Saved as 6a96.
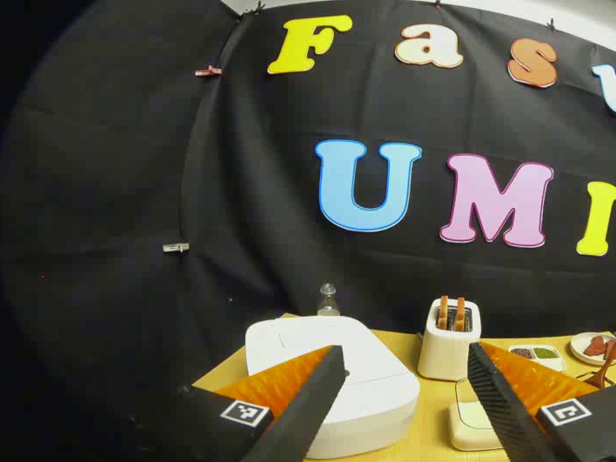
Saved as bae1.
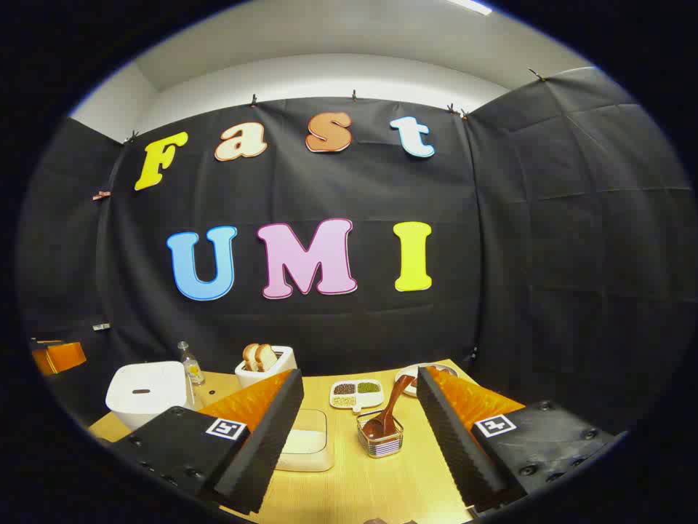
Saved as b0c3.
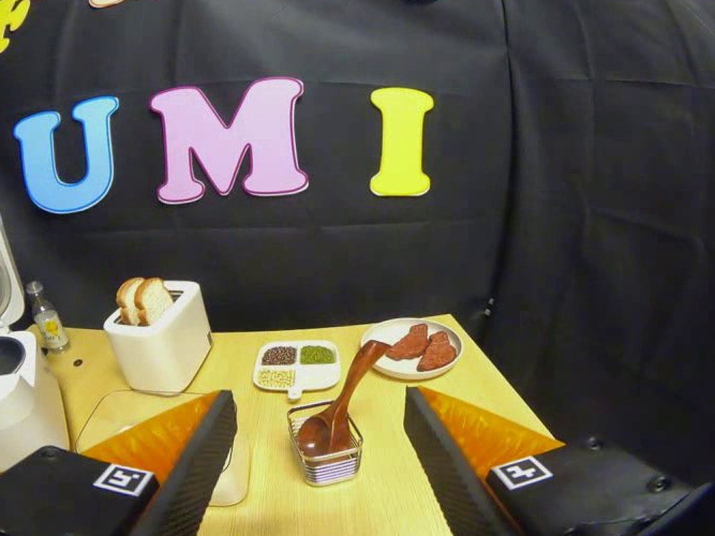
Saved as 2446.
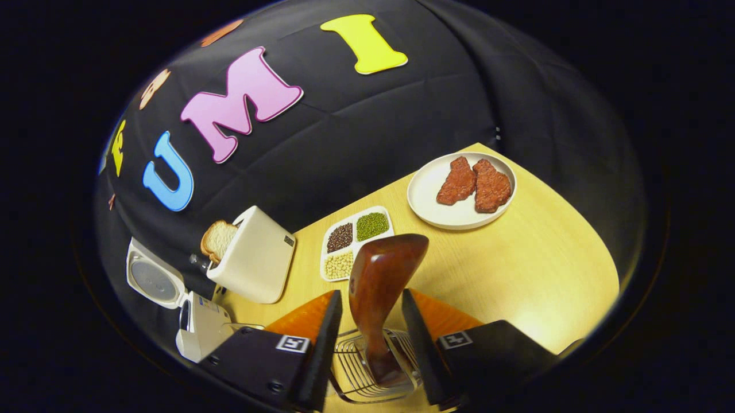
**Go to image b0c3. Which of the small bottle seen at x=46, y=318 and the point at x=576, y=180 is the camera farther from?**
The more distant is the point at x=576, y=180.

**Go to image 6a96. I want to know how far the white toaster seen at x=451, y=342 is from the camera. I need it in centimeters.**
Somewhere near 47.1 cm.

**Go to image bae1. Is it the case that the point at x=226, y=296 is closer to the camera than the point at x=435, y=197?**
Yes

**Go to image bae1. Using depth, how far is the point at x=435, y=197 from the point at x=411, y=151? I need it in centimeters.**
Just about 27.1 cm.

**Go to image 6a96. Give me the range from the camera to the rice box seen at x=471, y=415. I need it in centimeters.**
Its depth is about 32.8 cm.

